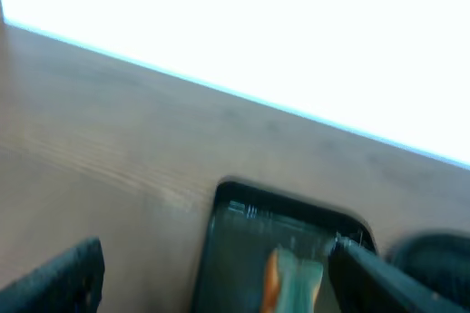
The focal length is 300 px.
axial distance tip to the small tray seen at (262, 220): 215 mm.
the small tray left/right from fingers: Right 55 mm.
